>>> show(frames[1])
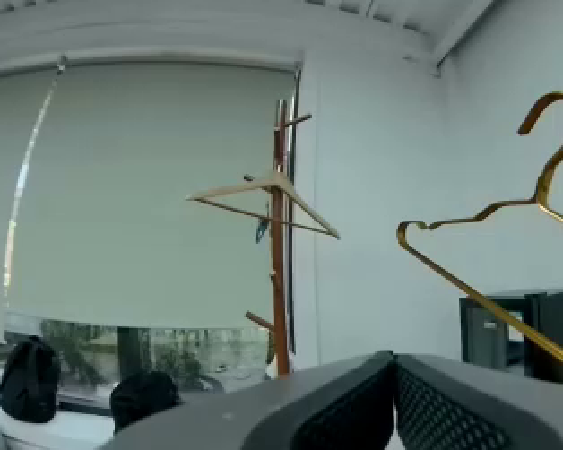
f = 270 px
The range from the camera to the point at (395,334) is 123 cm.
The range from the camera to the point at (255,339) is 151 cm.
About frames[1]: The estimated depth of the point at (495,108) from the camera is 112 cm.
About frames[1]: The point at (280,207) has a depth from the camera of 79 cm.
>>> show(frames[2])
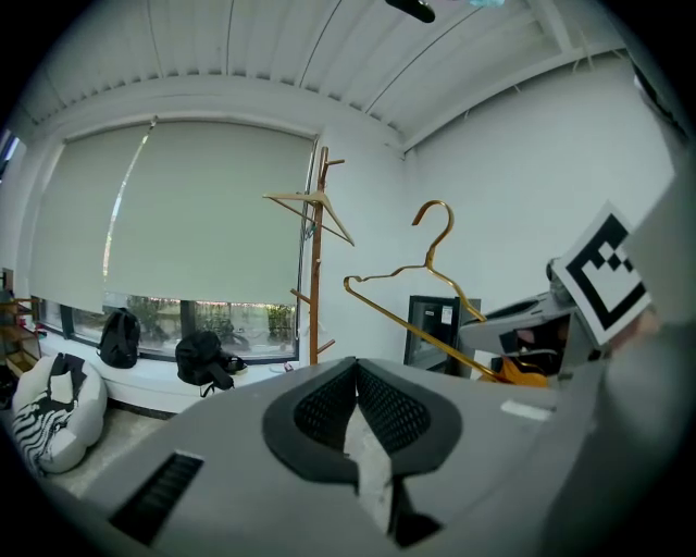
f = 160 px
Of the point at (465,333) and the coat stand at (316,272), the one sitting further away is the coat stand at (316,272).
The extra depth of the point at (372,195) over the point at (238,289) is 35 cm.
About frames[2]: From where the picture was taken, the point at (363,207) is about 137 cm away.
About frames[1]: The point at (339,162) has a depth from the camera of 141 cm.
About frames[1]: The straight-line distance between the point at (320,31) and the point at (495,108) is 121 cm.
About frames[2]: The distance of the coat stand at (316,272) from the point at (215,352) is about 97 cm.
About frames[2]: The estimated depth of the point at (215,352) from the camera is 86 cm.
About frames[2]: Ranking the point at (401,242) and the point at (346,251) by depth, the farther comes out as the point at (401,242).
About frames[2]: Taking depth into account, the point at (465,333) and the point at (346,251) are 117 cm apart.
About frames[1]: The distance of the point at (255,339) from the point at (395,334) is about 77 cm.
